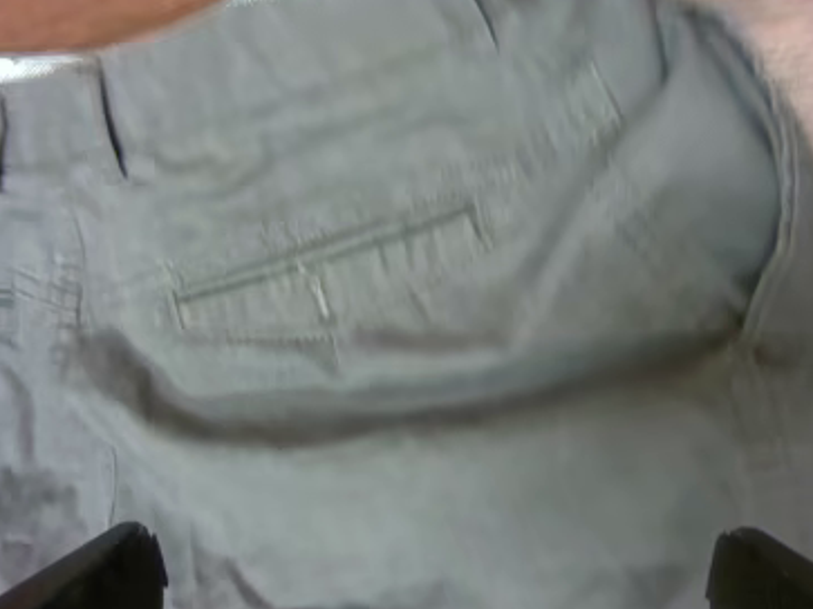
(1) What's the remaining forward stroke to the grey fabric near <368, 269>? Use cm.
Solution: 18.6
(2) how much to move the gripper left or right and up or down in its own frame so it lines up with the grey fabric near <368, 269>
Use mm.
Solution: left 27 and down 34
